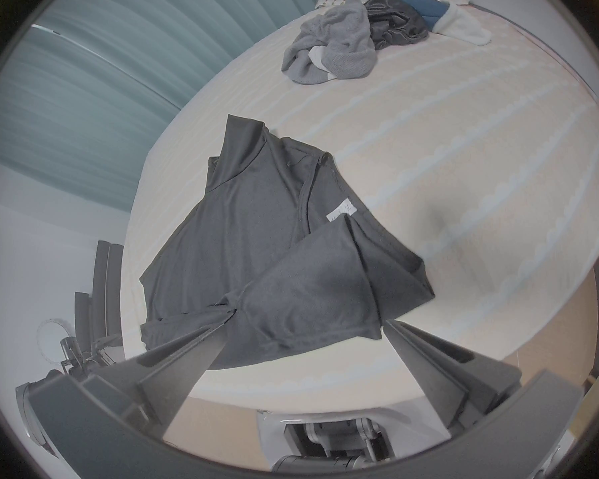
Question: Looking at this photo, would you say the spot at pixel (x=307, y=256) is nearer to the camera than the spot at pixel (x=383, y=286)?
Answer: No

Question: Looking at this photo, would you say the spot at pixel (x=453, y=278) is nearer to the camera than the spot at pixel (x=363, y=198)?
Answer: Yes

Question: Looking at this photo, would you say the spot at pixel (x=365, y=394) is nearer to the camera than the spot at pixel (x=271, y=356)?
Answer: Yes

Question: please estimate depth for the spot at pixel (x=351, y=391)
I need it in centimetres.
Answer: 13.9

Question: Next, the distance between the spot at pixel (x=363, y=198) and the spot at pixel (x=351, y=391). I need it in centimetres.
Answer: 21.1

